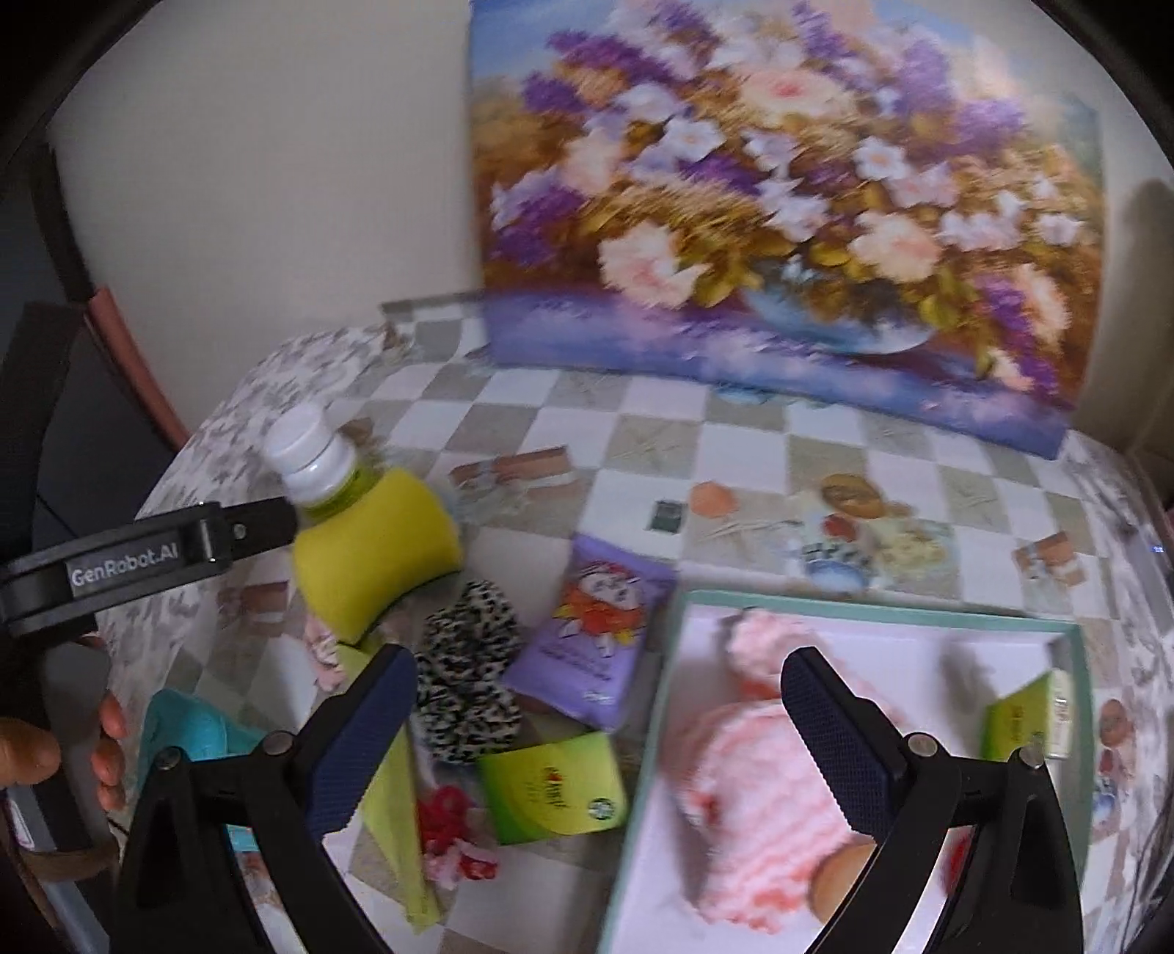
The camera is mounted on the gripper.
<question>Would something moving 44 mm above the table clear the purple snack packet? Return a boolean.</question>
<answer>True</answer>
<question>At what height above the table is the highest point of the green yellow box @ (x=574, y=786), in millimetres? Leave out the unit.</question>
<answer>25</answer>
